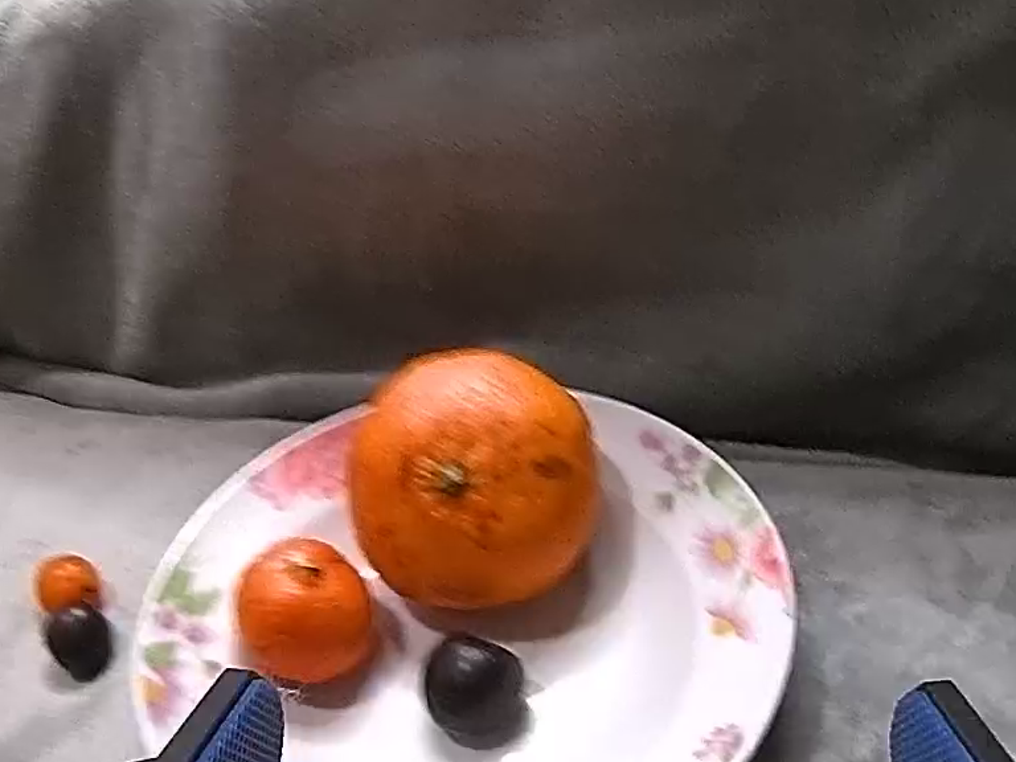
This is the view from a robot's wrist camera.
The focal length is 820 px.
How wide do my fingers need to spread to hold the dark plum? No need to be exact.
3 cm.

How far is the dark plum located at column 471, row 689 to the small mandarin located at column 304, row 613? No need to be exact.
5 cm.

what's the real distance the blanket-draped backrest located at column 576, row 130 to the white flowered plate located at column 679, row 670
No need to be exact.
16 cm.

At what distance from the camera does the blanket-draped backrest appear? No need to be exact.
23 cm.

